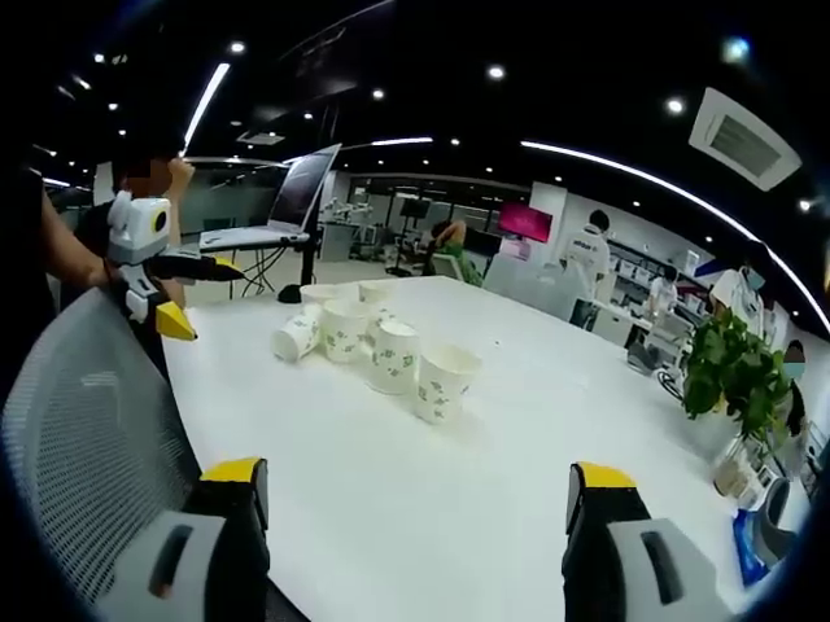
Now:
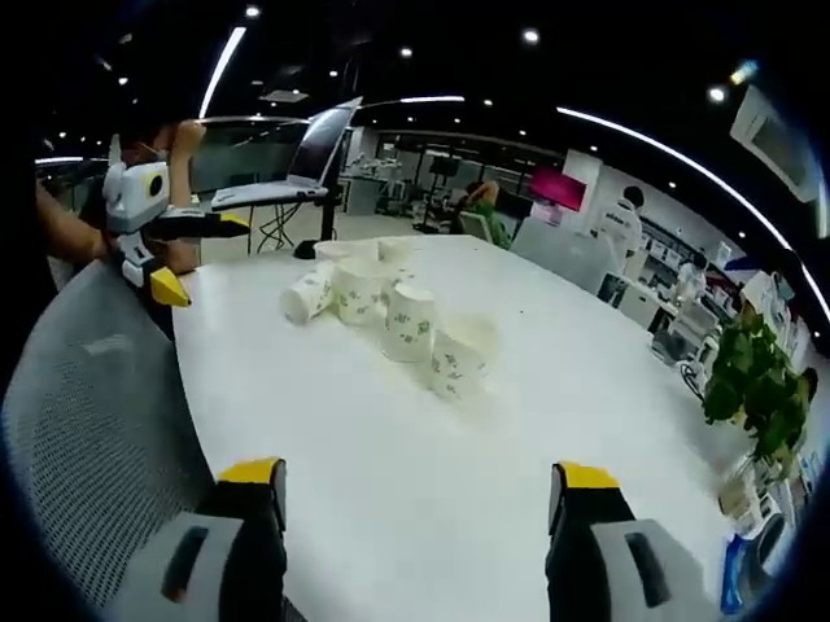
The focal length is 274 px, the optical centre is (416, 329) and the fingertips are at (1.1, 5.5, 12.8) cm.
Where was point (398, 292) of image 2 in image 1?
[384, 329]
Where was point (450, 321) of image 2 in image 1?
[434, 352]
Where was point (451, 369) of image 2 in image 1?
[438, 395]
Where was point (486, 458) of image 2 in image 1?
[478, 474]
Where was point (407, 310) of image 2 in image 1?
[393, 345]
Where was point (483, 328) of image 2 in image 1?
[466, 356]
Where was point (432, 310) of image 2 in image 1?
[416, 344]
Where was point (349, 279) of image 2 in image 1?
[335, 319]
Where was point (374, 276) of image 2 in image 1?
[358, 316]
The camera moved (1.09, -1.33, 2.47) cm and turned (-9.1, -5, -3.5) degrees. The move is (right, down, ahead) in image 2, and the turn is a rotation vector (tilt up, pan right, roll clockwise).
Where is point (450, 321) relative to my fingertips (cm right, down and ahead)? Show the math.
Same point in image 1: (434, 352)
Lens distortion: small
Without the rotation = (434, 352) rotated by (9.1, 5, 3.5) degrees = (458, 310)
Parallax in y = 310 − 321 = -11 px
Pixels from centre = 310 − 329 = -19 px
Depth = (focal length × move down − pixels from centre × move ahead) / parallax = (274 × (-1.33) − (-19) × 2.47) / (-11) = (-364.42 − (-46.93)) / (-11) = -317.49 / (-11) = 28.9 cm
Right of the camera = (x − centre x) × depth / focal length = (450 − 416) × 28.9 / 274 = 3.6 cm
Down from the camera = (y − centre y) × depth / focal length = (321 − 329) × 28.9 / 274 = -0.8 cm
Offset = (right, down, depth) − fingertips = (3.6, -0.8, 28.9) − (1.1, 5.5, 12.8) = (2.5, -6.3, 16.1) cm
Between the fingers? no
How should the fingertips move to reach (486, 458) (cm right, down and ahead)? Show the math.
Same point in image 1: (478, 474)
Lens distortion: too large to triangulate
Estimated depth ≈ 24.6 cm
Right of the camera ≈ 7.0 cm
Down from the camera ≈ 12.9 cm
Offset = (right, down, depth) − fingertips = (7.0, 12.9, 24.6) − (1.1, 5.5, 12.8) = (5.9, 7.4, 11.8) cm
Between the fingers? no
